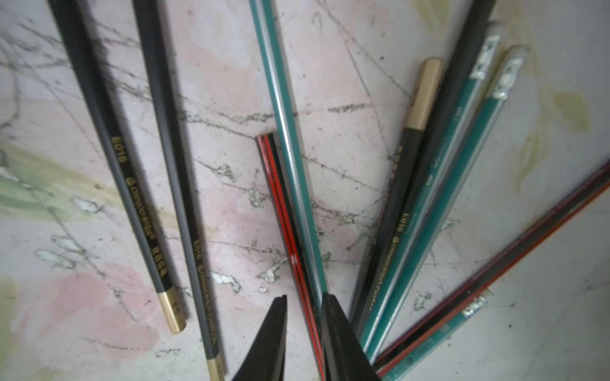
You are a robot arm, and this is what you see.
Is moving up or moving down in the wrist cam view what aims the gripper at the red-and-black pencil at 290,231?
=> Up
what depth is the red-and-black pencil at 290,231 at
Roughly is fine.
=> 4 inches
